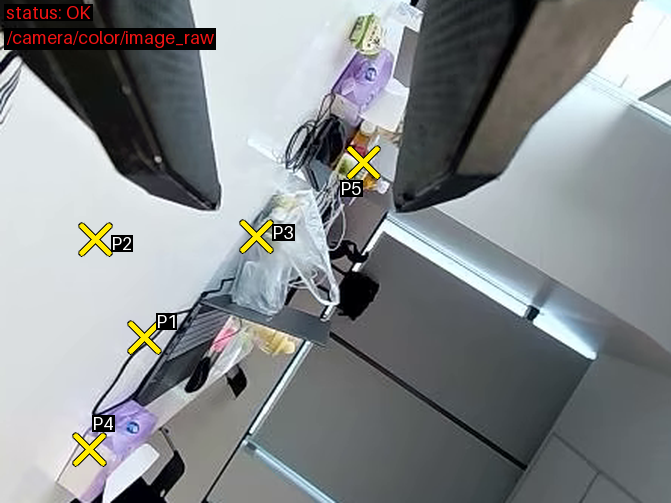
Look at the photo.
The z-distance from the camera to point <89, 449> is 66 centimetres.
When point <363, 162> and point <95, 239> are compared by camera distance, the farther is point <363, 162>.
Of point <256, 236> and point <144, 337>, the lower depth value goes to point <144, 337>.
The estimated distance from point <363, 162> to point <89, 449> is 77 centimetres.
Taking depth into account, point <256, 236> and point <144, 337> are 28 centimetres apart.
